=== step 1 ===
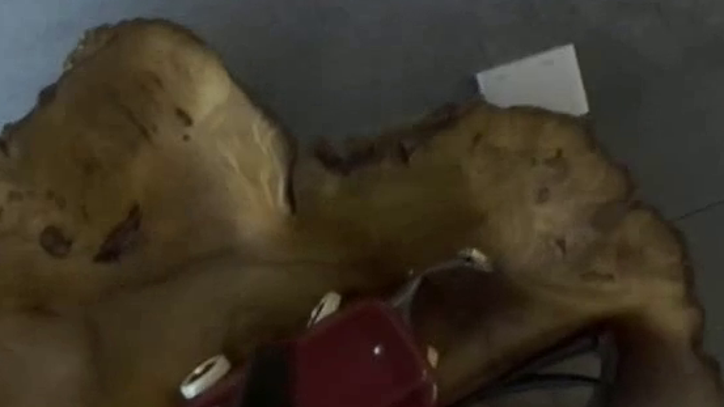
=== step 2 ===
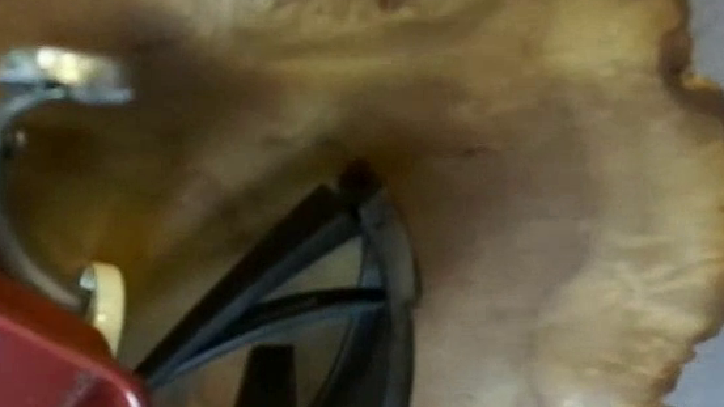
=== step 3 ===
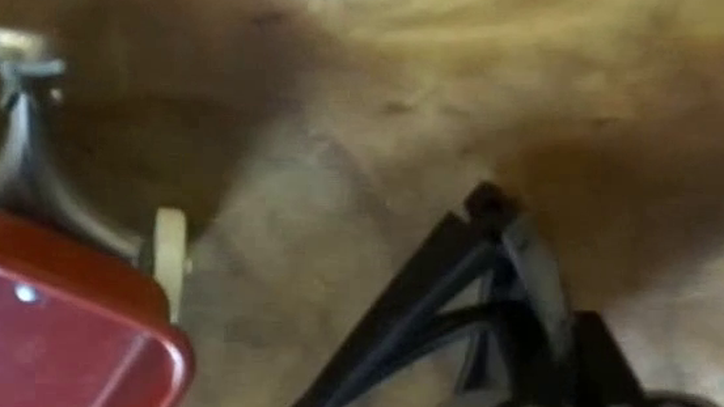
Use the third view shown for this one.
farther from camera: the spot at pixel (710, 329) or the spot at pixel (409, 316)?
the spot at pixel (710, 329)

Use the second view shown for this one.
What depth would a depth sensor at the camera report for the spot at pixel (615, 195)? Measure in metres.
0.164 m

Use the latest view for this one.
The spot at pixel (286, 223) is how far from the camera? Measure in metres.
0.178 m

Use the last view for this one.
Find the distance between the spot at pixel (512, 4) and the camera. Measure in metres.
0.135 m

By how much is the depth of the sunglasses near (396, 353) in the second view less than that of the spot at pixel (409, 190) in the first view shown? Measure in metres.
0.180 m

